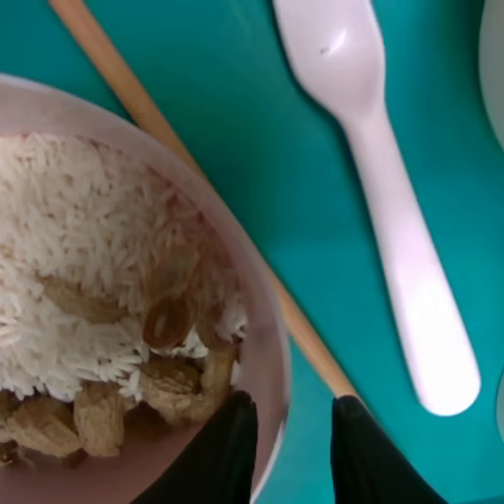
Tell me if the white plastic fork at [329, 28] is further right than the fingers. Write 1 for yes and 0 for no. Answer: 1
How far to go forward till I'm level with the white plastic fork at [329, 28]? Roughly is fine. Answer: ~7 centimeters.
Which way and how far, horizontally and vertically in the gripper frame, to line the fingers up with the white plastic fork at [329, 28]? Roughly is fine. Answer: 1 centimeter to the right; 7 centimeters up.
